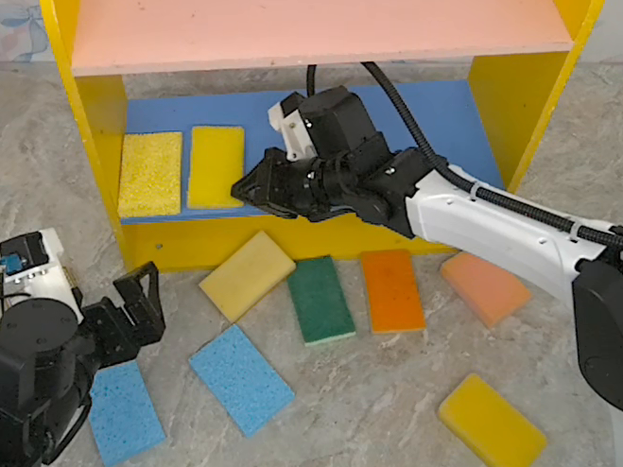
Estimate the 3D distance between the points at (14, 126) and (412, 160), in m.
0.731
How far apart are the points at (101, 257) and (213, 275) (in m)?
0.166
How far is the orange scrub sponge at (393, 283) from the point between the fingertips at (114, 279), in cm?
40.2
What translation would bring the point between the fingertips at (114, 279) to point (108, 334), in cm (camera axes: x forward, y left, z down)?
-10.1, -1.8, 2.9
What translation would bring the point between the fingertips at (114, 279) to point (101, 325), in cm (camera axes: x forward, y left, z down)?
-10.4, -1.3, 2.1
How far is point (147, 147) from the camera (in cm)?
92.2
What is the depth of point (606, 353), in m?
0.522
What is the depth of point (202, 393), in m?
0.877
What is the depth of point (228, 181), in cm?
87.6
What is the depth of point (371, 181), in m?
0.681
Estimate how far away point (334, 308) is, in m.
0.934
